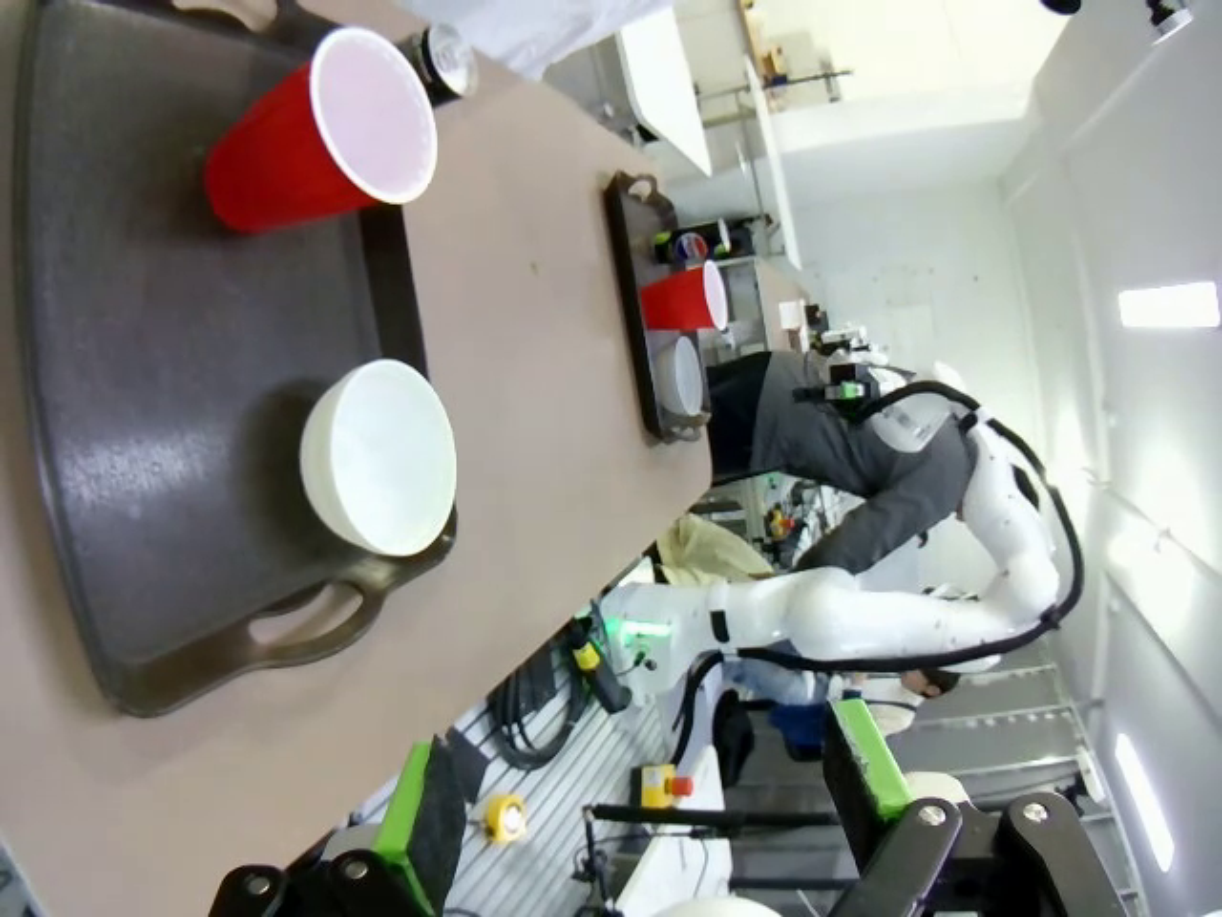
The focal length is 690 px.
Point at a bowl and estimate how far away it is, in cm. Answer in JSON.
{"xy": [379, 463], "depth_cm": 39.3}
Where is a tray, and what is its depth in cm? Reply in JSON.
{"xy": [184, 342], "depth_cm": 31.1}
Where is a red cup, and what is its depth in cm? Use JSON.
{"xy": [298, 161], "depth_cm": 27.1}
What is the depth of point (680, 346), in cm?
107.3
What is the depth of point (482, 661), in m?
0.550
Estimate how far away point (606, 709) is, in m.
1.016
